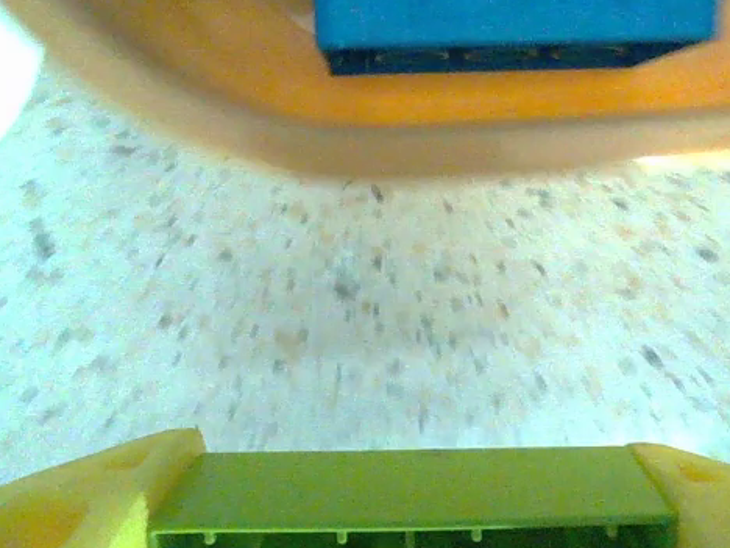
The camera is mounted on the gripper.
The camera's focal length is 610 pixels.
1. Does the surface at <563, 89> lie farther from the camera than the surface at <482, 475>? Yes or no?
yes
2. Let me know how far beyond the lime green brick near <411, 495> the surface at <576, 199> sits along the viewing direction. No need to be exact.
53 millimeters
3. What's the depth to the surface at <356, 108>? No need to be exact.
120 millimeters
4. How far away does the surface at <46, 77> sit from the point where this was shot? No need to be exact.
126 millimeters
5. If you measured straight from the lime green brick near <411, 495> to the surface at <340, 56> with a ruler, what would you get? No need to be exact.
69 millimeters
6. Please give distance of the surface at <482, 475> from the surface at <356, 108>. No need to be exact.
74 millimeters
